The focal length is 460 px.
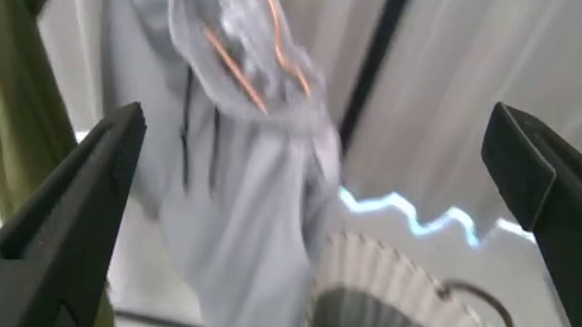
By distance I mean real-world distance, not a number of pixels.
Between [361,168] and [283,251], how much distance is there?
1061 mm

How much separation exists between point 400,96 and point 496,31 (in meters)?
0.28

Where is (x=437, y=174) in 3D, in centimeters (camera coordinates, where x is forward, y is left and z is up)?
(137.9, -44.0, -3.0)

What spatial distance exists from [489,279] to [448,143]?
504 millimetres

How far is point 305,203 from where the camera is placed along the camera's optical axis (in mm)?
361

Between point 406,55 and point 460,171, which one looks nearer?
point 406,55

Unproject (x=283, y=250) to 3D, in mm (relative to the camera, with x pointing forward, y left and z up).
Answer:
(391, 6, -73)

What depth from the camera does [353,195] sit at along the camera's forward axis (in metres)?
1.53

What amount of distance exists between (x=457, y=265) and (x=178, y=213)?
3.746 feet

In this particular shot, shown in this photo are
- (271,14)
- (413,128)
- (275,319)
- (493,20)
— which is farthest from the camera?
(413,128)

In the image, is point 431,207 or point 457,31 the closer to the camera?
point 457,31

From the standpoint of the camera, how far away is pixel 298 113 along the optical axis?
33.2 cm

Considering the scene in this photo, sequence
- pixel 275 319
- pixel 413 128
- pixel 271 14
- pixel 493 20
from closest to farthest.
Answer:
1. pixel 271 14
2. pixel 275 319
3. pixel 493 20
4. pixel 413 128

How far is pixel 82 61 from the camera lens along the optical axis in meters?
1.26

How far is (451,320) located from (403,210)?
2.349 feet

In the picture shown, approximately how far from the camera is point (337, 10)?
1.01m

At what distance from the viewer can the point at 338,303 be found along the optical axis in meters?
1.00

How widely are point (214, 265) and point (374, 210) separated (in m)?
1.07

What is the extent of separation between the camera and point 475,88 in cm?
111.7

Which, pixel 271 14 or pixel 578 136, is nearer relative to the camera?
pixel 271 14

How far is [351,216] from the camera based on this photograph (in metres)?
1.51

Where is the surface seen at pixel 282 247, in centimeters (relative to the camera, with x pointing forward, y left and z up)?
(38.9, 0.7, -7.0)

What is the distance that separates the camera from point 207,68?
1.194 ft
